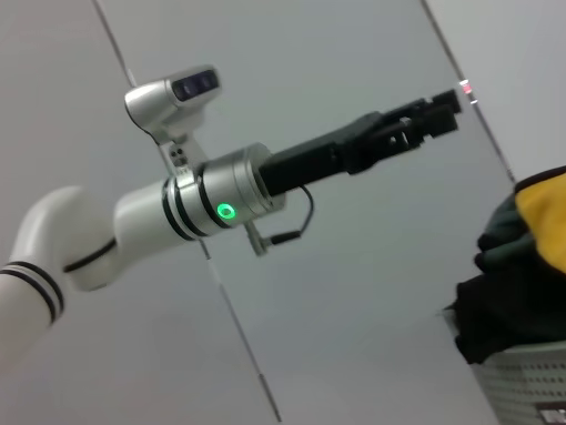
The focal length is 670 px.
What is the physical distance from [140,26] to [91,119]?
5.25 inches

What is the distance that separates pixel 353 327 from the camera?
0.78m

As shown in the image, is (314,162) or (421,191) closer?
(314,162)

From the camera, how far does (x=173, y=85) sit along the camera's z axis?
0.53m

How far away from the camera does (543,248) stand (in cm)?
49.9

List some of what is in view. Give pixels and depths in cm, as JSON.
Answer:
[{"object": "black fabric mass", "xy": [518, 304], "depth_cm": 48.9}]

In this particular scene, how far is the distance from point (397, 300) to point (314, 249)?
0.12 meters

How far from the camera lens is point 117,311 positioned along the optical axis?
749 mm

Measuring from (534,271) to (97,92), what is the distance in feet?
1.76

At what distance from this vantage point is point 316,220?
0.80 m

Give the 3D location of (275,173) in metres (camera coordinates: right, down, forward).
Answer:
(-0.005, -0.030, 0.509)

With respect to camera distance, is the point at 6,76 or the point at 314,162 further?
the point at 6,76

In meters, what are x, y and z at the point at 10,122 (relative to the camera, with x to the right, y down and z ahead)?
(-0.308, -0.102, 0.782)

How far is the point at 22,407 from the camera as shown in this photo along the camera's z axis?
71.4 cm

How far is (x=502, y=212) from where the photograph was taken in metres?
0.60

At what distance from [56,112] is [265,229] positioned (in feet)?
0.91

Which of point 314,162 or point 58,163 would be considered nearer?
point 314,162

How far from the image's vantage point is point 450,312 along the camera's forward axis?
581 millimetres
